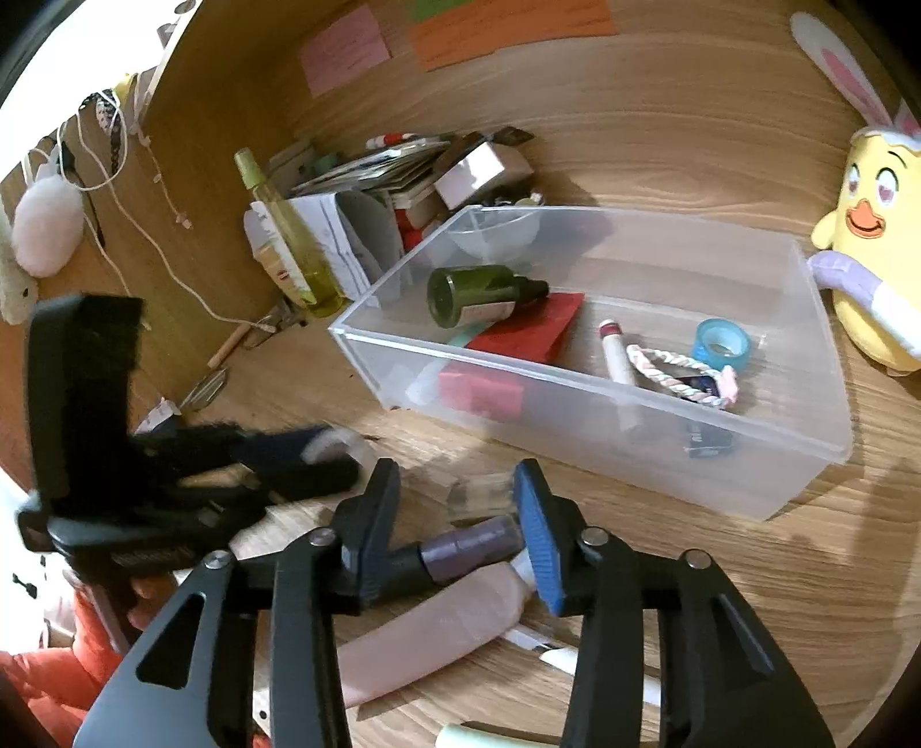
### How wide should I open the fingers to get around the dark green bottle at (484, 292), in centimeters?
3.8 centimeters

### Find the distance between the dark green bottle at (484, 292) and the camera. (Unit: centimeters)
22.5 centimeters

